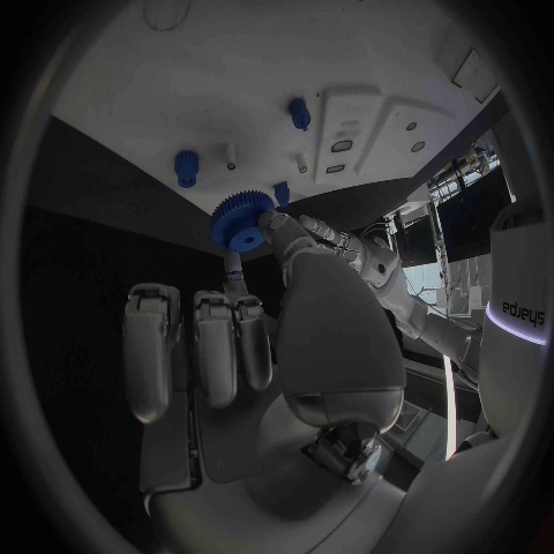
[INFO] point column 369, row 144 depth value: 13 centimeters.
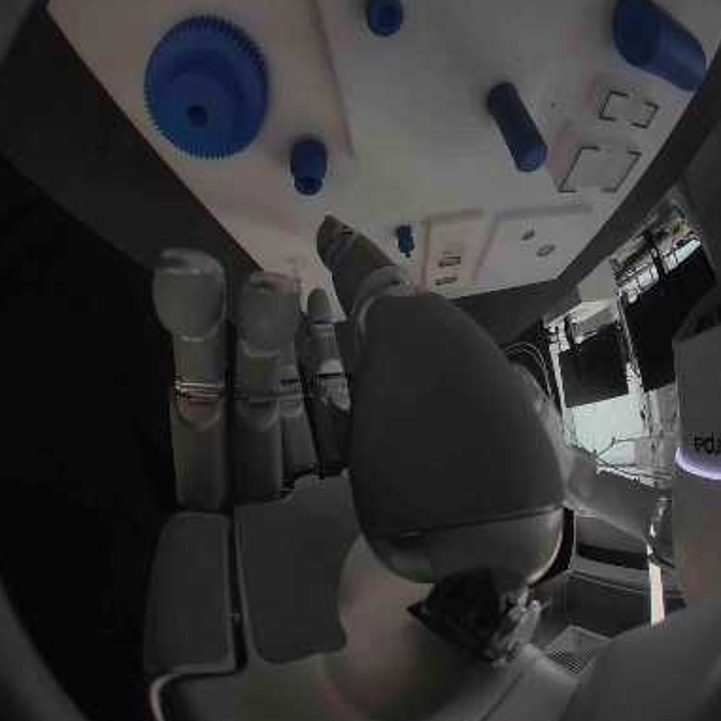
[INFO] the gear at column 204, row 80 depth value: 6 centimeters.
